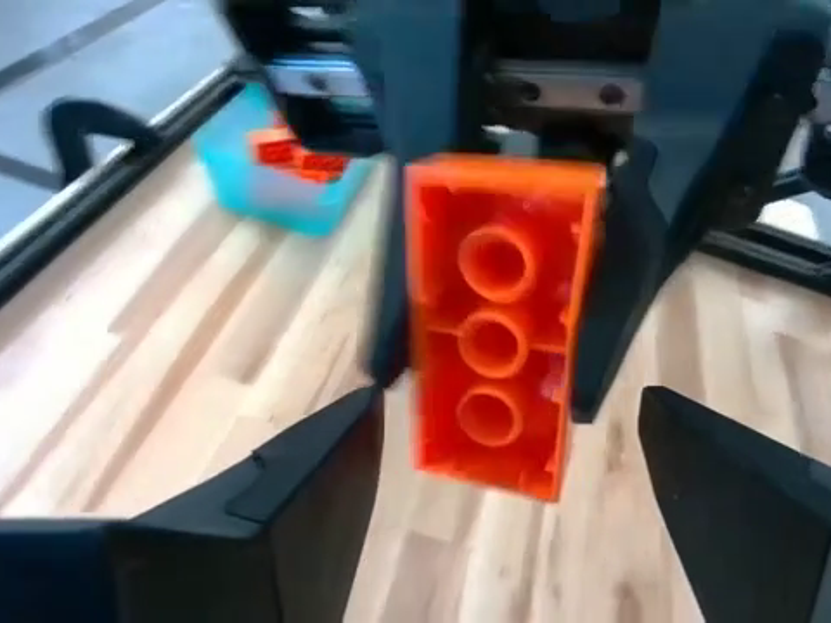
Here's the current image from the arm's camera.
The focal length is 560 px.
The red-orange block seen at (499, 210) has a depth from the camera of 0.100 m.
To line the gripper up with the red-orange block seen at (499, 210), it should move 0.005 m left and 0.039 m up.
